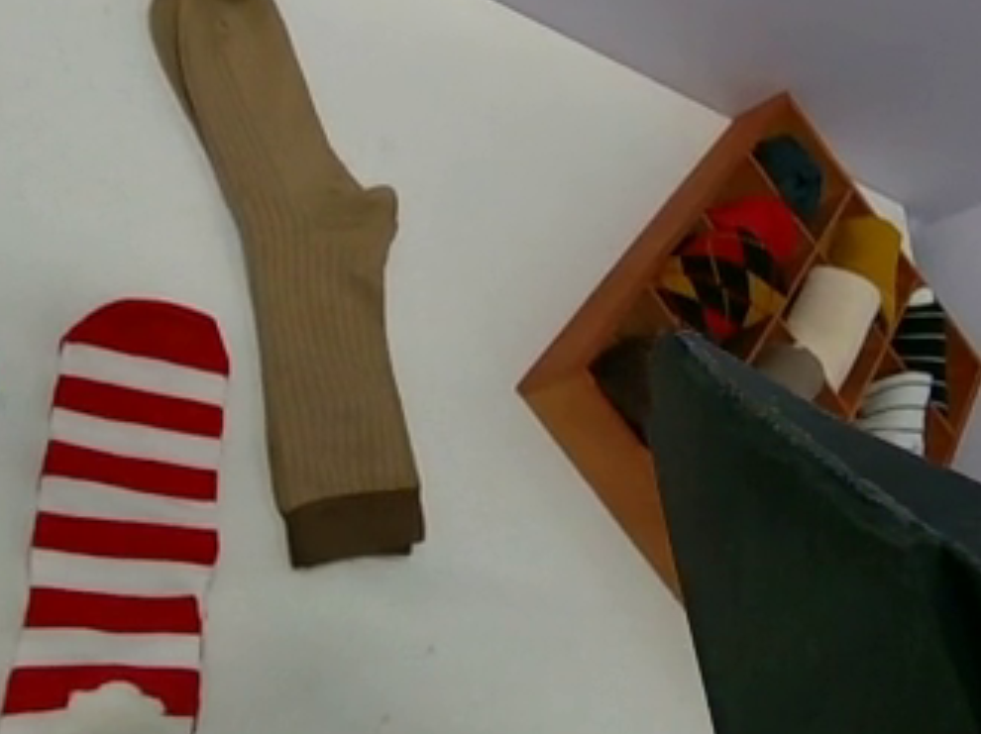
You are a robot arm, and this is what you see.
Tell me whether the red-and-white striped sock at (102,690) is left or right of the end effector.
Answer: left
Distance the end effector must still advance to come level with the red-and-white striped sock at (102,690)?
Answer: 0.063 m
